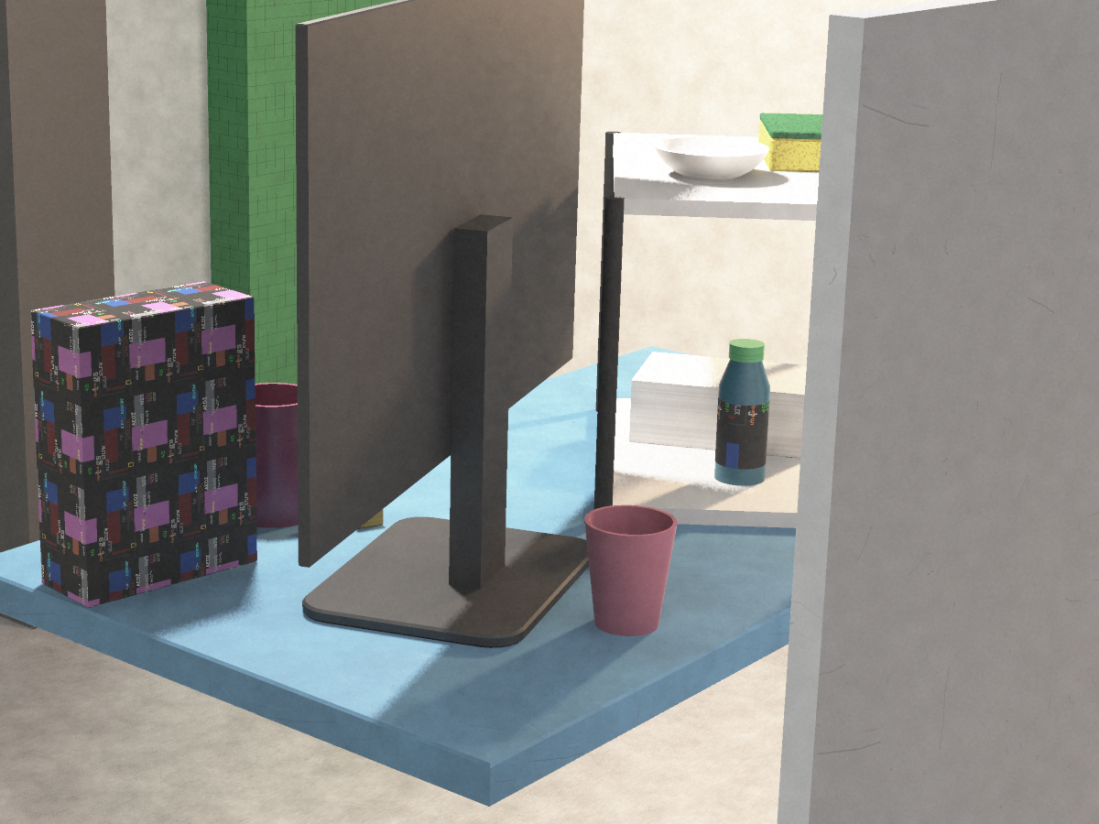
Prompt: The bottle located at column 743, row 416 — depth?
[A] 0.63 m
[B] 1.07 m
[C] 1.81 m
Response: C

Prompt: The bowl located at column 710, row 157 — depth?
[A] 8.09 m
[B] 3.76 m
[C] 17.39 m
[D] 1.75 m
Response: D

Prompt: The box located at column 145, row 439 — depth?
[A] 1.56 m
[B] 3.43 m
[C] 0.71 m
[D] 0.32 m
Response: A

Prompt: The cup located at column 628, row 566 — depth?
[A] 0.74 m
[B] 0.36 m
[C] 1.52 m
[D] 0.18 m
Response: C

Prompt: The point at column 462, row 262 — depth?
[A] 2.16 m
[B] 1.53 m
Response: B

